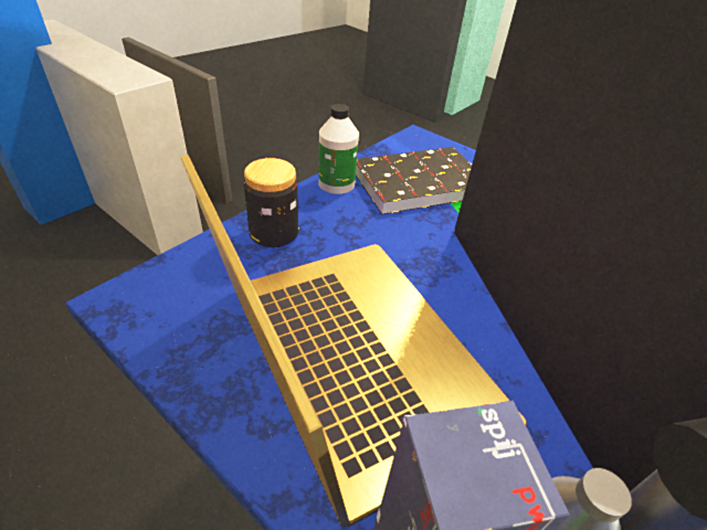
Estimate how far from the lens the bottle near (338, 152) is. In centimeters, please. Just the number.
75.9

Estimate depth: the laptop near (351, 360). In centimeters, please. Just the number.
53.2

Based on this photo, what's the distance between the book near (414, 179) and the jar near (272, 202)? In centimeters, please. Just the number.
30.2

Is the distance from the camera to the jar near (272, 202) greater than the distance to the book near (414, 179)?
Nope.

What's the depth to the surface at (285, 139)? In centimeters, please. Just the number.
244.9

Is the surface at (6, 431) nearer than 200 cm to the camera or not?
Yep.

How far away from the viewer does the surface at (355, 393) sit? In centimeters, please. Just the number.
50.0

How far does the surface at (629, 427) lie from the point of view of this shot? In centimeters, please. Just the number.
41.5

